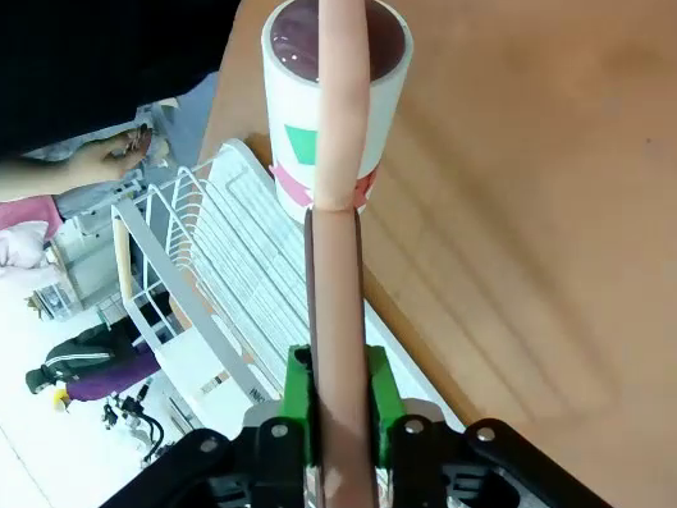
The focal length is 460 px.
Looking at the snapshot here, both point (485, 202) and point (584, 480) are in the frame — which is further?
point (584, 480)

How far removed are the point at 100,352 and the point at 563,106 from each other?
3.87 m

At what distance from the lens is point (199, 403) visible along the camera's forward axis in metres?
0.56

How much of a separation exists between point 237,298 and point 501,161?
0.45m

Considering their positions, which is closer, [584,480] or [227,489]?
[227,489]

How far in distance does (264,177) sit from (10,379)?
5.81m

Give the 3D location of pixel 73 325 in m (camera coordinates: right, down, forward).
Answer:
(-3.271, 0.882, 5.039)

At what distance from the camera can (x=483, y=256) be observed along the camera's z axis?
0.31 m

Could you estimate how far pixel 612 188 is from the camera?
21.5 centimetres

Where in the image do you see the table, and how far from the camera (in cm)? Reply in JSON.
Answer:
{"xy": [585, 190], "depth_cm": 22.8}

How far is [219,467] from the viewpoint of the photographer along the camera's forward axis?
9.5cm

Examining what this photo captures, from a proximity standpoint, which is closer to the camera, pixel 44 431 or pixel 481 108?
pixel 481 108

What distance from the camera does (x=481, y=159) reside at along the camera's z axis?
0.27 meters

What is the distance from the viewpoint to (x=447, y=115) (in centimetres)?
27.1

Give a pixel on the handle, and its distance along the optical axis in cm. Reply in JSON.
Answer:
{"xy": [333, 319], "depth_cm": 13.9}

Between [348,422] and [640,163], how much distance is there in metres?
0.19

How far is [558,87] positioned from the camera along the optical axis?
0.21 meters

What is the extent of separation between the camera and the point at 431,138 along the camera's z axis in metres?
0.29

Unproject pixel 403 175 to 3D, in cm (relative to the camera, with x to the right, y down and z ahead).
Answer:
(4.6, -5.5, 32.4)
